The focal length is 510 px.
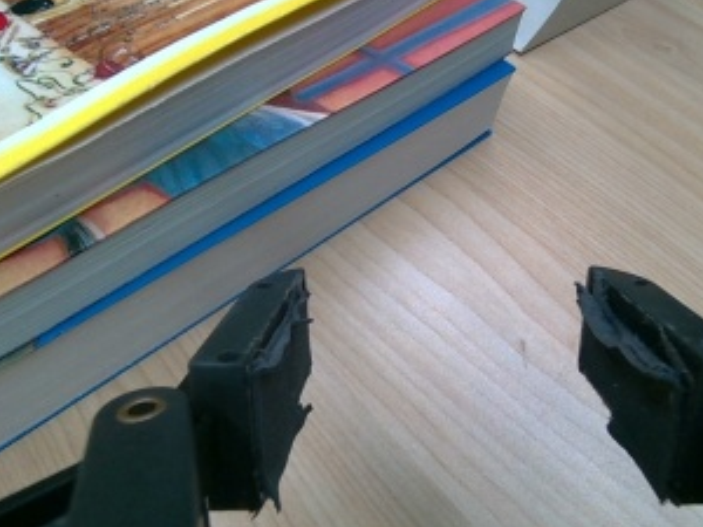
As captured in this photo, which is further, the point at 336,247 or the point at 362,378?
the point at 336,247

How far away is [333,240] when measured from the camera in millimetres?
186

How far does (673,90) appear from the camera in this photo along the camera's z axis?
23.8 centimetres

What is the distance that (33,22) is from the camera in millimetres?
141

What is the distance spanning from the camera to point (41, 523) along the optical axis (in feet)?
0.213

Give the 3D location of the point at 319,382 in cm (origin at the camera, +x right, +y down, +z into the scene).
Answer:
(-0.9, 3.7, 15.8)

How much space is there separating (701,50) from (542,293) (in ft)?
0.637

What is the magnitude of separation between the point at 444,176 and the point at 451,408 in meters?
0.094

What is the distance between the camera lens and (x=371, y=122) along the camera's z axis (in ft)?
0.521

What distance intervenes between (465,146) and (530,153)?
0.097ft

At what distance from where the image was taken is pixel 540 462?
144 mm

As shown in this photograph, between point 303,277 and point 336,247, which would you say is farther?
point 336,247

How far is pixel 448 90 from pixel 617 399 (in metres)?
0.126

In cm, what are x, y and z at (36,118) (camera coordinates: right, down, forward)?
(-6.7, -3.1, 11.7)

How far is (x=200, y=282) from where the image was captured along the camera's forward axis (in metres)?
0.154

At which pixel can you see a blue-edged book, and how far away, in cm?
(263, 209), 15.0 cm

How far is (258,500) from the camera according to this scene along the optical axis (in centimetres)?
7.3

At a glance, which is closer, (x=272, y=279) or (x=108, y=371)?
(x=272, y=279)
